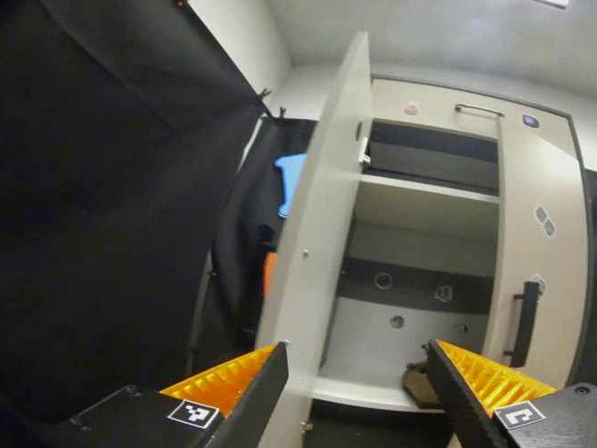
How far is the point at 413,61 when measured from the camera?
193.3 centimetres

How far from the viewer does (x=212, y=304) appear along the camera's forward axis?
0.95m

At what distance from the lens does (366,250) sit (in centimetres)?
76.7

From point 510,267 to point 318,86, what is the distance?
2289 millimetres

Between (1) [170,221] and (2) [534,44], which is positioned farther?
(2) [534,44]

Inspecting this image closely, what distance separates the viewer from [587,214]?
1.118ft

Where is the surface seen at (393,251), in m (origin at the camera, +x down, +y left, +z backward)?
(0.087, -0.255, -0.742)

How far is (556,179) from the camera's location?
1.202ft

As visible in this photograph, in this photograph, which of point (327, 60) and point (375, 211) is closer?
point (375, 211)

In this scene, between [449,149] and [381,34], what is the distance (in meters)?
1.88

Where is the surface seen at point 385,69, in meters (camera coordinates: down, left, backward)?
(-1.483, -0.652, -2.027)

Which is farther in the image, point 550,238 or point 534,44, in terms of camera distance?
point 534,44

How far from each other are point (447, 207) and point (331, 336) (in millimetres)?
493

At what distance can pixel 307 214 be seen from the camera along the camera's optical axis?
0.25 m

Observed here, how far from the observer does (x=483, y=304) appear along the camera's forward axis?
62.1 centimetres

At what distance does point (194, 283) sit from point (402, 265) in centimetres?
68.0

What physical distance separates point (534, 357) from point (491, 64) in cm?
246.3

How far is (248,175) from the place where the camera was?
1161 mm

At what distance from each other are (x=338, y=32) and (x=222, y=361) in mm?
2504

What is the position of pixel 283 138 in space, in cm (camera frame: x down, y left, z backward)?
(-44.3, 8.5, -128.1)

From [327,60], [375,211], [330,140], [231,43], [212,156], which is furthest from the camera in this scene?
[327,60]

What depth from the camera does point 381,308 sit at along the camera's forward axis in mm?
713

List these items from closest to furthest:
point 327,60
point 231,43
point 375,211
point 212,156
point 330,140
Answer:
point 330,140, point 375,211, point 212,156, point 231,43, point 327,60
